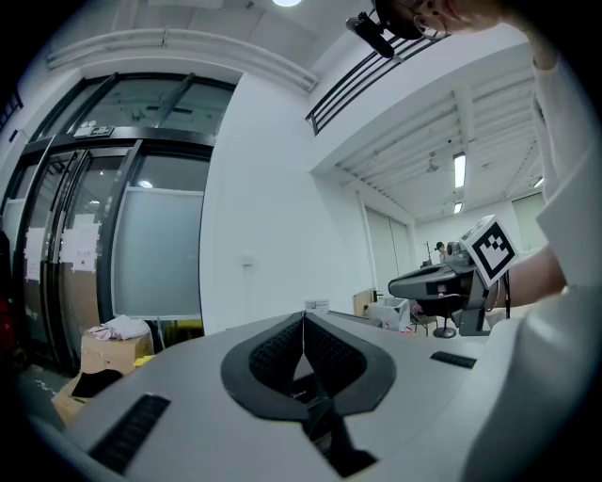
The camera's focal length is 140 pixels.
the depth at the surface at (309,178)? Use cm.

171 cm

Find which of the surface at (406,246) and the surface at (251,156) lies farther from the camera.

the surface at (406,246)

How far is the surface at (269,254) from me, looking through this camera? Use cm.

123 cm

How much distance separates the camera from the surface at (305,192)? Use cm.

162 cm

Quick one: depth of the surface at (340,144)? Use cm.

133 cm

